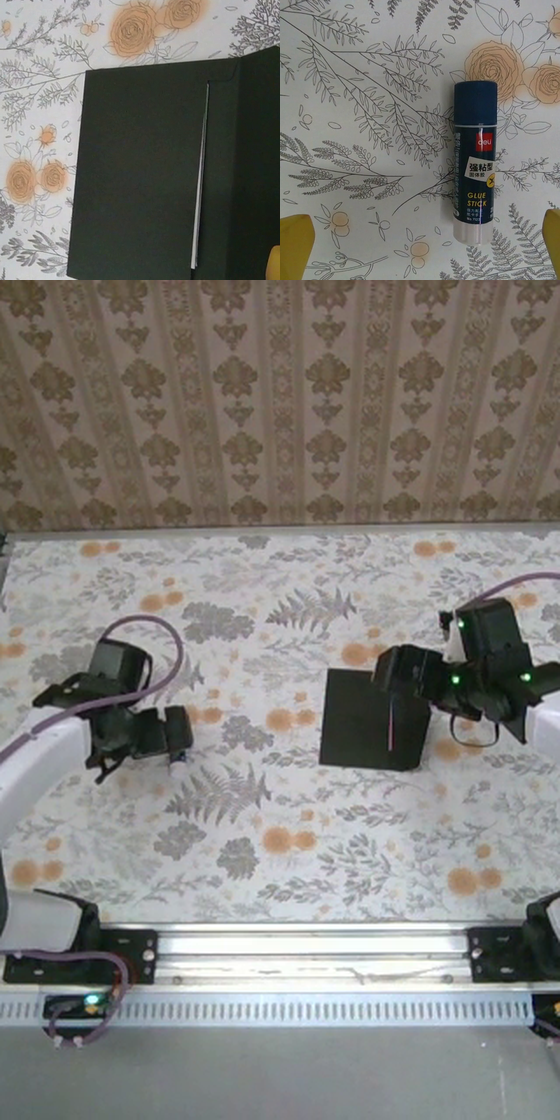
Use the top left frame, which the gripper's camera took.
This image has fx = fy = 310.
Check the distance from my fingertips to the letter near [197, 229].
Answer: The letter near [197, 229] is 0.131 meters away.
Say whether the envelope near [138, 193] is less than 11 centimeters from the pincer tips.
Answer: No
